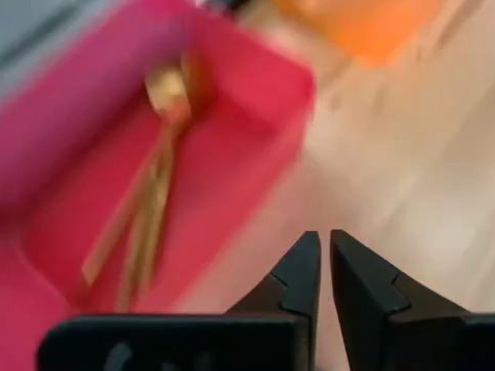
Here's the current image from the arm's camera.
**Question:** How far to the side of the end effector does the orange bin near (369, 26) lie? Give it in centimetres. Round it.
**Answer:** right: 4 centimetres

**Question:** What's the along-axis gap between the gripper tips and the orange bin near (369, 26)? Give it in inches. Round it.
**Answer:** 7 inches

